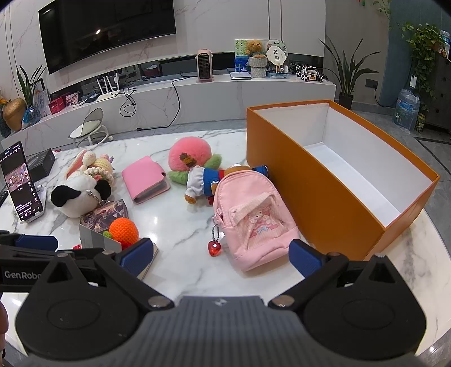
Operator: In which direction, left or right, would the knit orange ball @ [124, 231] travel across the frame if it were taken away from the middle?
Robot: left
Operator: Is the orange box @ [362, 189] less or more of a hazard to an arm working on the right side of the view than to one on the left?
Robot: more
